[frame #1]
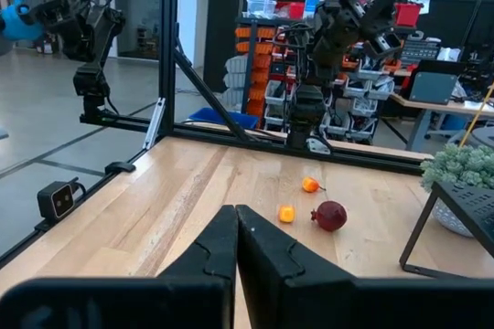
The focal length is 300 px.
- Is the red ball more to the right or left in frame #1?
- Right.
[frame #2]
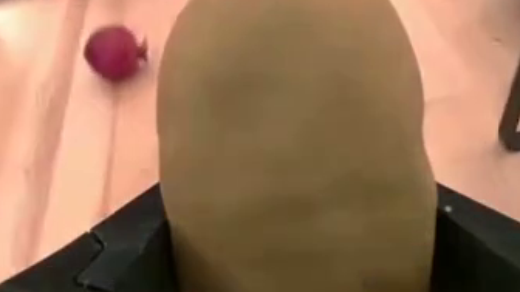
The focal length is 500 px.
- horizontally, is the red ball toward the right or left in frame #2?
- Left.
